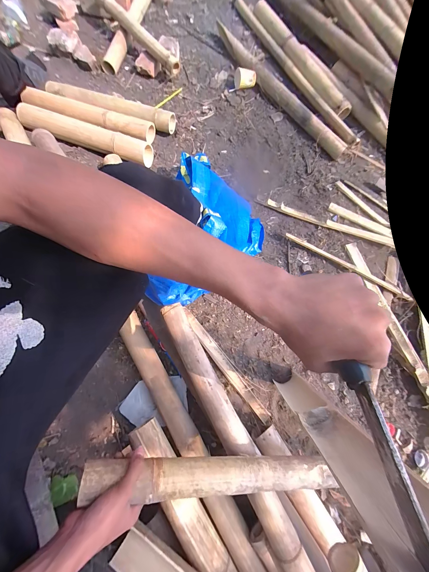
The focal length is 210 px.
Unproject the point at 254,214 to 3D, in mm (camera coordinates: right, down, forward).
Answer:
(148, -267, 798)

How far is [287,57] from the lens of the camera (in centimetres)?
93.6

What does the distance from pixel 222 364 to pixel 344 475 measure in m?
0.404

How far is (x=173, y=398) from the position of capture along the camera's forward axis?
1.872 ft

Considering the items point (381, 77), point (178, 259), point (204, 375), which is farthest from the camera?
point (381, 77)

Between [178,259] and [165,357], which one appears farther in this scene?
[165,357]

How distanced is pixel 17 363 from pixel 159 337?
0.380m

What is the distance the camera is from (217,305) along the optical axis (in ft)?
2.288

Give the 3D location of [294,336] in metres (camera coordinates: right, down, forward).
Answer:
(0.074, 0.046, 0.197)

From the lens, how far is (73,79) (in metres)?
0.933

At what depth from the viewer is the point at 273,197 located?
806 mm

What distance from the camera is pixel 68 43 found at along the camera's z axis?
845 millimetres

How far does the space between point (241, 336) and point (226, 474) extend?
0.356 m

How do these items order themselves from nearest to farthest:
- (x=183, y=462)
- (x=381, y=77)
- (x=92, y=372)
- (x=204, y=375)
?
1. (x=183, y=462)
2. (x=204, y=375)
3. (x=92, y=372)
4. (x=381, y=77)

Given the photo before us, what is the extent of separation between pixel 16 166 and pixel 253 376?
67.2 centimetres

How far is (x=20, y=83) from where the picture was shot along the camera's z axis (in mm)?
767

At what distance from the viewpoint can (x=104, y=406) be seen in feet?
2.044

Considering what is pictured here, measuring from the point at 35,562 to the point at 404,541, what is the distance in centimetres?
39.7

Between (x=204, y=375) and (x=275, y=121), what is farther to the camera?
(x=275, y=121)

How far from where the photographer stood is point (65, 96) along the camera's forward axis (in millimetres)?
804

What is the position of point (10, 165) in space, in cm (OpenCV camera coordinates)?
(-15.8, -9.3, 16.5)

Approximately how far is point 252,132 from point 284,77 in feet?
1.361

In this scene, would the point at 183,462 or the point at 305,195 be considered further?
the point at 305,195
